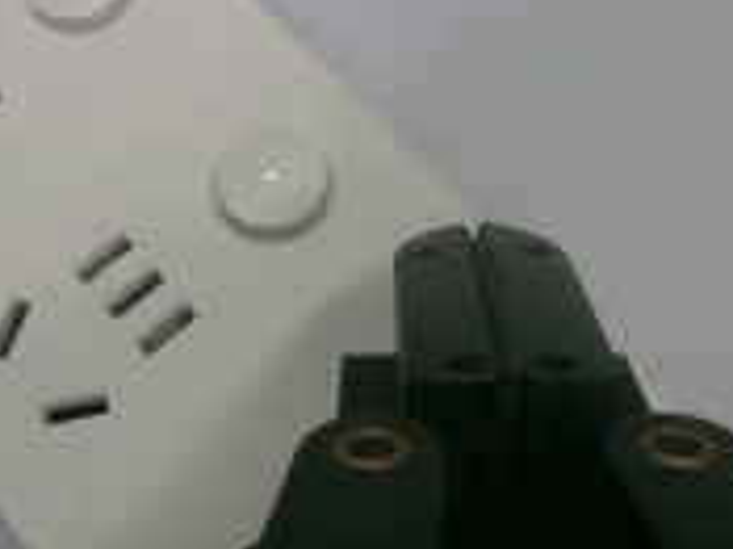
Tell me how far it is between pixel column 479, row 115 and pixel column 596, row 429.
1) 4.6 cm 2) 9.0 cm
2
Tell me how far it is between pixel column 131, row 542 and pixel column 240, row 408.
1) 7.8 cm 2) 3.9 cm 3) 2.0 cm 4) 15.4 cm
3
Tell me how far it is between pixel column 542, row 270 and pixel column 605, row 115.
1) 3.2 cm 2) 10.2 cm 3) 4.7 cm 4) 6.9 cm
4
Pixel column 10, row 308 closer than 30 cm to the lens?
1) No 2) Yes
2
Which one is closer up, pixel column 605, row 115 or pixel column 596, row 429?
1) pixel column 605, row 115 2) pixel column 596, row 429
2
